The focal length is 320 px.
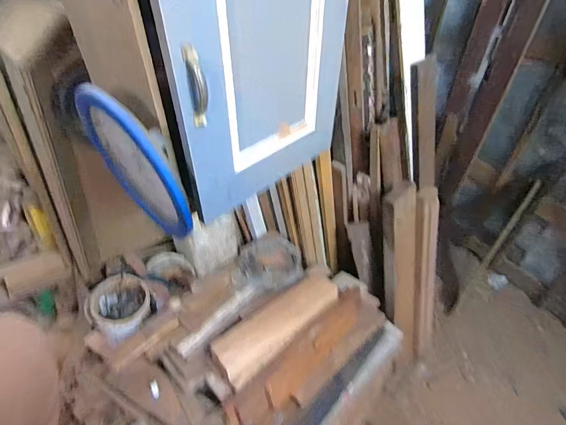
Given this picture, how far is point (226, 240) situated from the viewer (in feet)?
4.176

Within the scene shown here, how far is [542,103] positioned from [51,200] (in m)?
2.170

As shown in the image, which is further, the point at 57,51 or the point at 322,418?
the point at 322,418

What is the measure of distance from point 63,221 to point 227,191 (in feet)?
2.588

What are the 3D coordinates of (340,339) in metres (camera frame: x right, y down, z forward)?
(0.217, 0.481, 1.227)

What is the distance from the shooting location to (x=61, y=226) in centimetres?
110.2

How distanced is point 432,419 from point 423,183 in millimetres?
1173

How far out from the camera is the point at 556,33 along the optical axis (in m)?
1.439

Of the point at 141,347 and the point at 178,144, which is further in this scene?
the point at 141,347

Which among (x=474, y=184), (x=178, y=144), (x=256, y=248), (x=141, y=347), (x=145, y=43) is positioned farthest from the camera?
(x=474, y=184)

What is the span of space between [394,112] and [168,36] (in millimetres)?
1024

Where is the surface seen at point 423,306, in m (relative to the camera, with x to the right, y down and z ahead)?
(0.679, 0.455, 1.559)

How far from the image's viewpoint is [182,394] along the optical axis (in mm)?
1082

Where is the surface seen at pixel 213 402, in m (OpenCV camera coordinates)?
(-0.225, 0.620, 1.053)

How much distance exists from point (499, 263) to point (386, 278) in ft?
4.287

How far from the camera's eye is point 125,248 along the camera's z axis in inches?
49.69

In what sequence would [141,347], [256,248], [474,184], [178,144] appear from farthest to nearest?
[474,184] > [256,248] > [141,347] > [178,144]

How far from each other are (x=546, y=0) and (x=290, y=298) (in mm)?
1703

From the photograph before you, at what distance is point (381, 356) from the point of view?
1.356 m

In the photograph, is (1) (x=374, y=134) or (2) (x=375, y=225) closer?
(1) (x=374, y=134)

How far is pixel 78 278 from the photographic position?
1.215 m

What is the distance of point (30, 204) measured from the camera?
114.3 centimetres

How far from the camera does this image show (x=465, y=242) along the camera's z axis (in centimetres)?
213.2
